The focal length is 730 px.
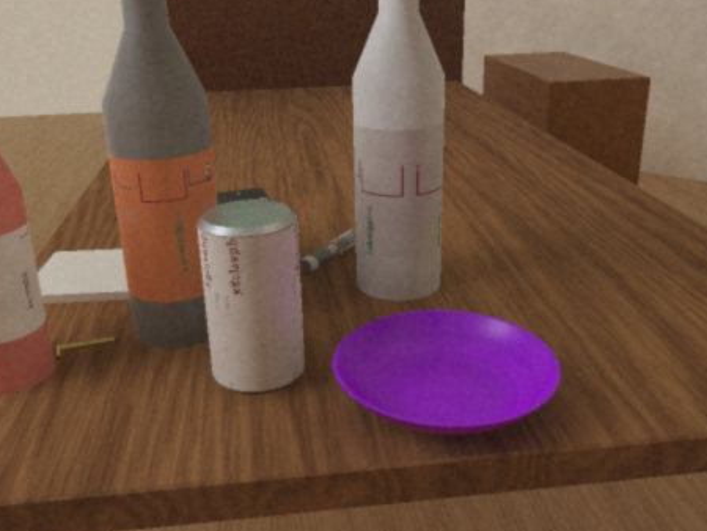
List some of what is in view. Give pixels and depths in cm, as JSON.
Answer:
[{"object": "can", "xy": [252, 294], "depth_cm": 47.3}, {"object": "bottle", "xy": [398, 135], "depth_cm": 58.1}, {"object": "tile", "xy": [84, 277], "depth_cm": 67.8}]

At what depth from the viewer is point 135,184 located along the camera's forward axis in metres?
0.517

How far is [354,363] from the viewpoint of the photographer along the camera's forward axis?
50.9cm

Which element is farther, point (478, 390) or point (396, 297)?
point (396, 297)

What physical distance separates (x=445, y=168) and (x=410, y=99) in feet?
1.504

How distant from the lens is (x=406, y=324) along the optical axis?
0.550m

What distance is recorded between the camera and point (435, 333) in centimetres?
54.9

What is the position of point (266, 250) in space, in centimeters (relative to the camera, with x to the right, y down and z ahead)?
(-5.5, -0.9, 46.4)

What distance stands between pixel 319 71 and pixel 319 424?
132.4 centimetres

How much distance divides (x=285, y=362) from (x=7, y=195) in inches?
8.41

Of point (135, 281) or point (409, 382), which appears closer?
point (409, 382)

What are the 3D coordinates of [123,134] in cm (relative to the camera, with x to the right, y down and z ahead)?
(-16.0, -9.1, 50.5)

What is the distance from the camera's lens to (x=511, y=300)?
63.3 centimetres

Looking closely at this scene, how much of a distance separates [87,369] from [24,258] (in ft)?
0.320

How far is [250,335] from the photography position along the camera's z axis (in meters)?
0.484

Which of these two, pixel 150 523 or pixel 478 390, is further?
pixel 478 390

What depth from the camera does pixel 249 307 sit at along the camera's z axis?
18.73 inches

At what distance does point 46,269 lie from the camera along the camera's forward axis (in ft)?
2.287
